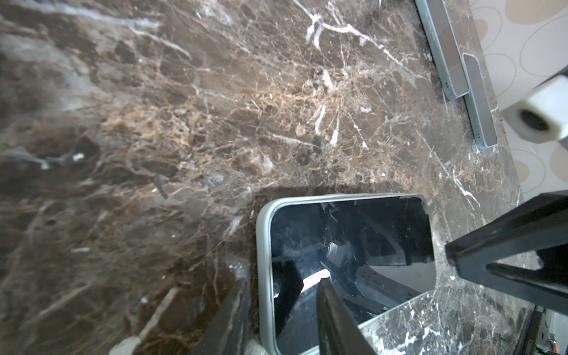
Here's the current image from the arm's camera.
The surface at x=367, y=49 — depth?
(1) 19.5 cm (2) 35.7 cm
1
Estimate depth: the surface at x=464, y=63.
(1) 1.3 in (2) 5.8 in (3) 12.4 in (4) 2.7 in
3
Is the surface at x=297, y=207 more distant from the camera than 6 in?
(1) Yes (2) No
2
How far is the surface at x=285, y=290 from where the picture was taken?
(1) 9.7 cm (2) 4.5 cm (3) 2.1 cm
1
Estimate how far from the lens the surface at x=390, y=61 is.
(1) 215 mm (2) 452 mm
1
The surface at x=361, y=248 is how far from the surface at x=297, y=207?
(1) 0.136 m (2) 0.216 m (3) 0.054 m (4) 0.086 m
3
